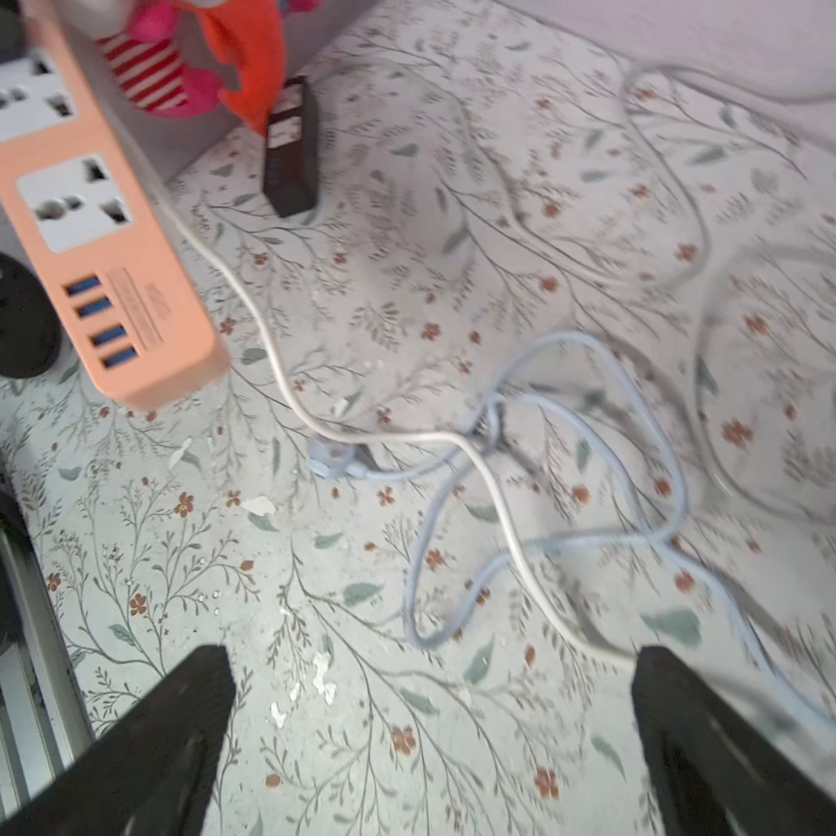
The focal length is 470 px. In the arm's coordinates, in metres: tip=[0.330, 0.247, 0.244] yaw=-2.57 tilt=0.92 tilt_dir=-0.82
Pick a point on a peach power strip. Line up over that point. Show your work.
Peach power strip: pixel (133, 315)
Where the gripper would land: (517, 653)
Gap right in the picture ≈ -0.128 m
Gap up in the picture ≈ 0.115 m
Picture right, in the arm's axes = (cos(yaw), sin(yaw)) = (cos(-2.57), sin(-2.57)) = (-0.841, -0.541)
Picture up, in the arm's axes = (-sin(yaw), cos(yaw)) = (0.541, -0.841)
Move = gap right · picture right + gap up · picture up = -0.128 · (-0.841, -0.541) + 0.115 · (0.541, -0.841) = (0.170, -0.027) m
Target = tip + move = (0.330, 0.247) + (0.170, -0.027) = (0.500, 0.220) m
Length of the move = √(0.170² + (-0.027)²) = 0.172 m
Lined up to begin with (within 0.02 m)? 0.172 ≥ 0.02, so no
